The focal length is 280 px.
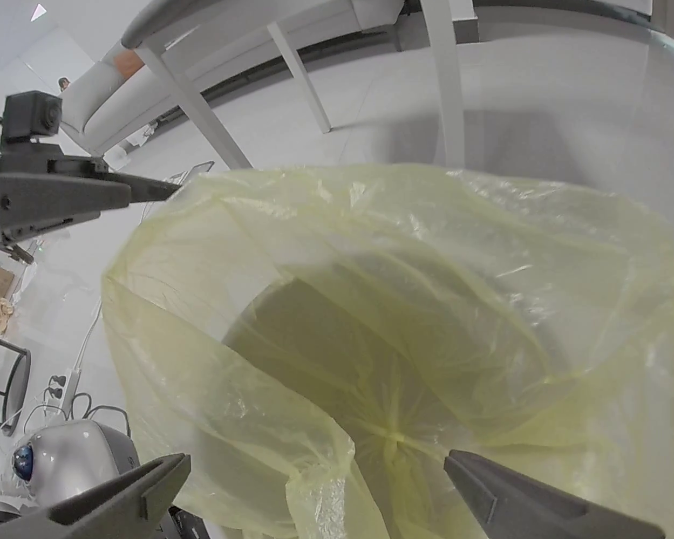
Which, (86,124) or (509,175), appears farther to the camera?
(86,124)

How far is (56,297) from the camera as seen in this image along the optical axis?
3.312ft

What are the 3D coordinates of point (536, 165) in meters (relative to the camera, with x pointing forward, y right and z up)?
(0.465, 0.375, 0.208)

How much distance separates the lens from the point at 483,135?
21.77 inches

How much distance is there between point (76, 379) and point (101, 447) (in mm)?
696

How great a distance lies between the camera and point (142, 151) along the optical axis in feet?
5.395

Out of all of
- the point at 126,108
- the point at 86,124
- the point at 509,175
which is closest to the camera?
the point at 509,175

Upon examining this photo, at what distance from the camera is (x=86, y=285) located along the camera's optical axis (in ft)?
2.905

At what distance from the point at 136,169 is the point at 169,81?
1.537 m

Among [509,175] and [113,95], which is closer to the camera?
[509,175]

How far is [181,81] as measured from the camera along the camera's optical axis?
0.322m

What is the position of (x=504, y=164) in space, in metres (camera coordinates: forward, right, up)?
(0.491, 0.320, 0.209)

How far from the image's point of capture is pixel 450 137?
32.8 centimetres

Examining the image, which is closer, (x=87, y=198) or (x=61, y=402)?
(x=87, y=198)

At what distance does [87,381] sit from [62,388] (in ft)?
0.428

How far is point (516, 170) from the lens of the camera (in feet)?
1.552

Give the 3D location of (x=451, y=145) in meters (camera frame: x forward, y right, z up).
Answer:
(0.335, 0.144, 0.159)

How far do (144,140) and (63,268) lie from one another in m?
1.201

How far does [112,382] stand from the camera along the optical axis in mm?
539

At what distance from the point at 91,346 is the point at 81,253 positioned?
80.3cm

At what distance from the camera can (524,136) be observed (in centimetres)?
51.5

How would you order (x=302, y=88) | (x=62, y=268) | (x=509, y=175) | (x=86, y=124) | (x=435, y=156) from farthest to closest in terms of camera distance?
1. (x=86, y=124)
2. (x=62, y=268)
3. (x=302, y=88)
4. (x=435, y=156)
5. (x=509, y=175)

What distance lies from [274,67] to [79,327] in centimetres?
161.4
